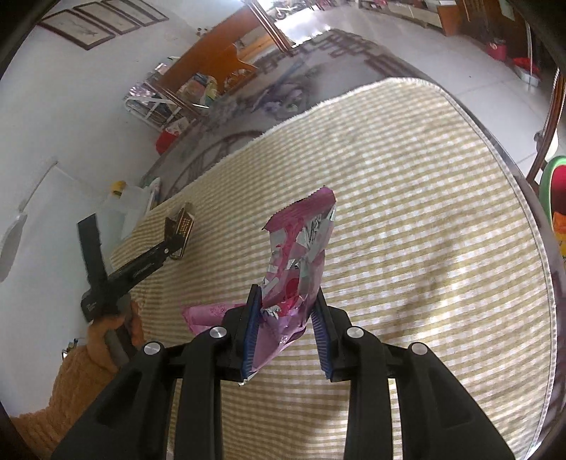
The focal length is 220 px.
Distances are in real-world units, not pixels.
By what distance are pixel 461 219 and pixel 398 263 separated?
7.2 centimetres

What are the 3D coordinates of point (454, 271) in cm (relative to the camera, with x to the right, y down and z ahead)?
(13.9, 2.7, 13.5)

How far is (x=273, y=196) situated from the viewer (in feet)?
0.881

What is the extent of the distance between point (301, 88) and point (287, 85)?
2.05 inches

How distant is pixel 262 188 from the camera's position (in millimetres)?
286

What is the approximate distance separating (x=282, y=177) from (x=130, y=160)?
860 millimetres

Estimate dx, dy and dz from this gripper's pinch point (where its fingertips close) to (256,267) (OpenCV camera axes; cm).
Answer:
(-3.2, -0.3, 12.0)

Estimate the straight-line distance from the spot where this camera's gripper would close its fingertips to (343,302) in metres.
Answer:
0.077

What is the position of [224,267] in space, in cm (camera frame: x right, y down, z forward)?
(-7.8, 3.9, 27.9)

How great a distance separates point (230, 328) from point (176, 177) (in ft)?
1.705

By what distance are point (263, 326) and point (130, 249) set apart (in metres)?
0.499

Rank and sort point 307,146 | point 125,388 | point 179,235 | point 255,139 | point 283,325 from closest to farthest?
point 125,388
point 283,325
point 307,146
point 179,235
point 255,139

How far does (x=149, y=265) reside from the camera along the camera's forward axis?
21.6 centimetres

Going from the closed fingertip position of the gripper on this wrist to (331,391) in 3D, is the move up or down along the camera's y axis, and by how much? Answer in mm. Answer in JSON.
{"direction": "down", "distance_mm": 101}

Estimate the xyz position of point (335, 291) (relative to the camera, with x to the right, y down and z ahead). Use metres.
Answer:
(0.047, 0.048, 0.191)

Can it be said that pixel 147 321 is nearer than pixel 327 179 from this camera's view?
No

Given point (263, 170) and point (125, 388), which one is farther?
point (263, 170)

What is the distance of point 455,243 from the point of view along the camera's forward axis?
0.462 ft

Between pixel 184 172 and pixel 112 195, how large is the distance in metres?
0.239

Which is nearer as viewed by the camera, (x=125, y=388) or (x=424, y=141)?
(x=125, y=388)

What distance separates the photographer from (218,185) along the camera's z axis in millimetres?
349

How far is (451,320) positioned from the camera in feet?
0.410

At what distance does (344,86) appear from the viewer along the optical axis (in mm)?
269

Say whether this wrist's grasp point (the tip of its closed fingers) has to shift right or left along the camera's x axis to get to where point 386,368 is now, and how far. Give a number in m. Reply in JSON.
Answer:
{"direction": "right", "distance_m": 0.031}

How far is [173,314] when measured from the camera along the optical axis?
318mm

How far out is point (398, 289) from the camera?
0.160 m

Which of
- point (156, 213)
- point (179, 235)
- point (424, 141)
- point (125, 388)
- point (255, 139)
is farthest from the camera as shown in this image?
point (156, 213)
